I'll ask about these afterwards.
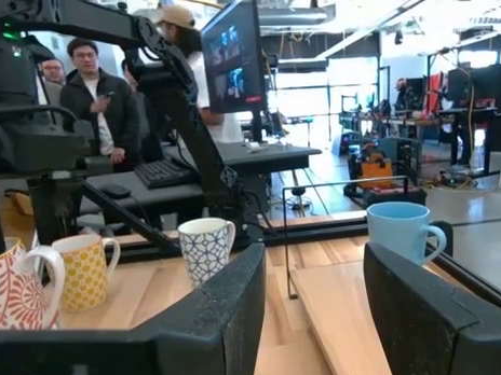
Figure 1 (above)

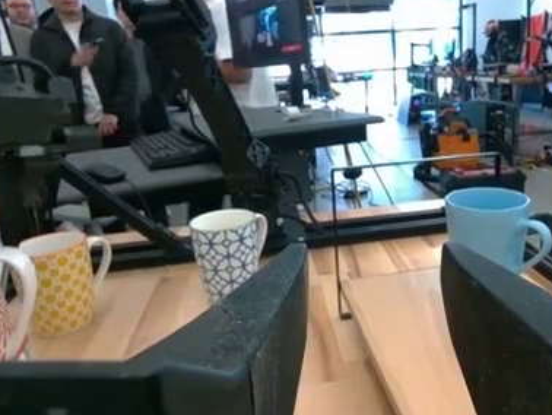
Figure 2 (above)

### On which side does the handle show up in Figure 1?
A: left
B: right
A

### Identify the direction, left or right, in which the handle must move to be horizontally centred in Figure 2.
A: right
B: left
A

